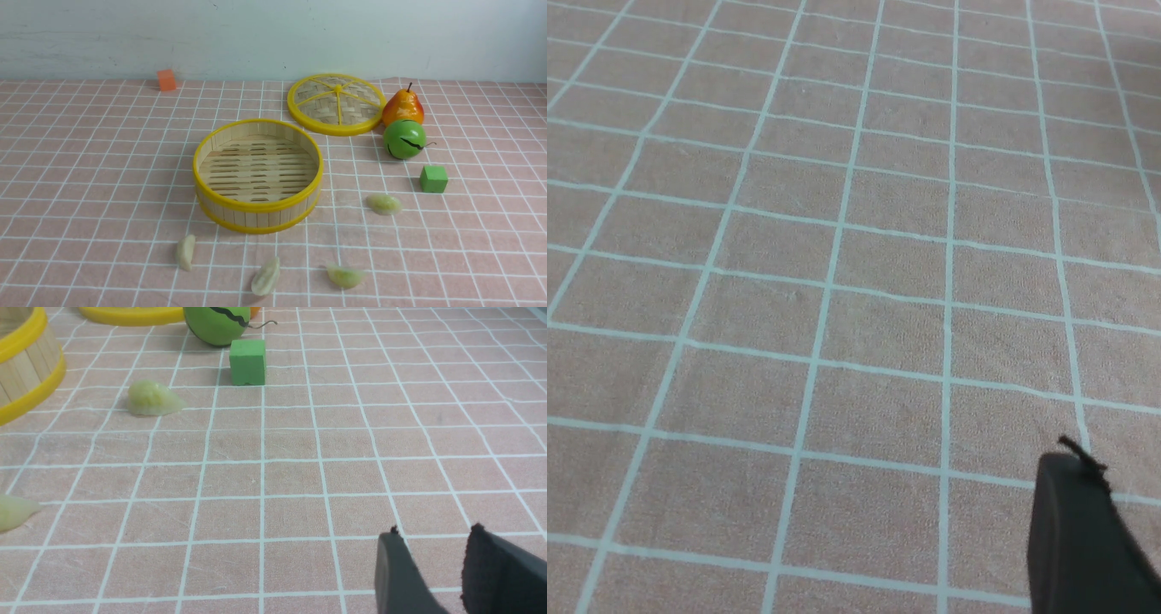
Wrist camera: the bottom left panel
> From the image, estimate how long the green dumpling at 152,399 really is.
5.1cm
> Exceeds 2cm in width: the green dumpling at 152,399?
yes
